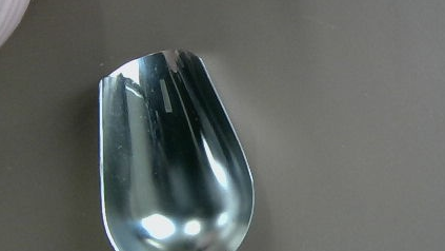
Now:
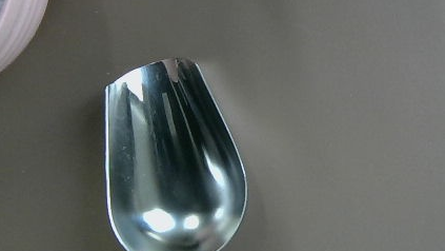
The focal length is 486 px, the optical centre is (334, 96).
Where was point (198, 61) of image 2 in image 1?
[200, 53]
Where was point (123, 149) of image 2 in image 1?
[119, 148]
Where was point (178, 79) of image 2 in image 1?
[178, 70]
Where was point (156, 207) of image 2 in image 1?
[154, 211]
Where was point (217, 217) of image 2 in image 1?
[220, 223]
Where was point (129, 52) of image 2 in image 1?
[125, 41]
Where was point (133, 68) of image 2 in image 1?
[129, 59]
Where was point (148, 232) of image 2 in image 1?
[147, 239]
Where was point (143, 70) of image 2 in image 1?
[140, 61]
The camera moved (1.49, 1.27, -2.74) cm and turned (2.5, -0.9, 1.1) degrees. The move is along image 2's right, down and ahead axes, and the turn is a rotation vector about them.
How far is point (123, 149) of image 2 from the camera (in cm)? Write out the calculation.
In image 1: (119, 148)
Lens distortion: small
With the camera's turn undone = (119, 148) rotated by (-2.5, 0.9, -1.1) degrees = (128, 173)
Parallax in y = 173 - 149 = 24 px
Pixels from centre = 173 - 96 = 77 px
Depth = (focal length × move down - pixels from centre × move ahead) / parallax = (486 × 1.27 - 77 × (-2.74)) / 24 = (617.22 - (-210.98)) / 24 = 828.2 / 24 = 34.5 cm
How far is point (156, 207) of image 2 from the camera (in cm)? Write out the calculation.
In image 1: (154, 211)
Lens distortion: small
With the camera's turn undone = (154, 211) rotated by (-2.5, 0.9, -1.1) degrees = (163, 236)
Parallax in y = 236 - 207 = 29 px
Pixels from centre = 236 - 96 = 140 px
Depth = (focal length × move down - pixels from centre × move ahead) / parallax = (486 × 1.27 - 140 × (-2.74)) / 29 = (617.22 - (-383.6)) / 29 = 1000.82 / 29 = 34.5 cm
